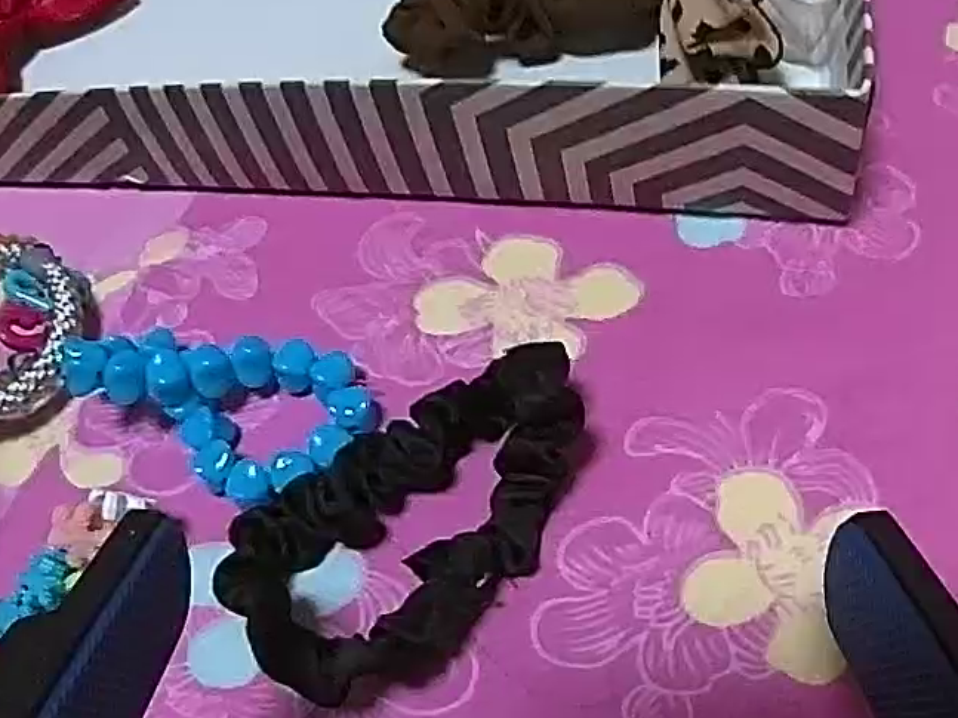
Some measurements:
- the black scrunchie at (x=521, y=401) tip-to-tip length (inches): 2.7
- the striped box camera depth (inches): 7.4
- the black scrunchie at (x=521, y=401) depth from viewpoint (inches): 6.2
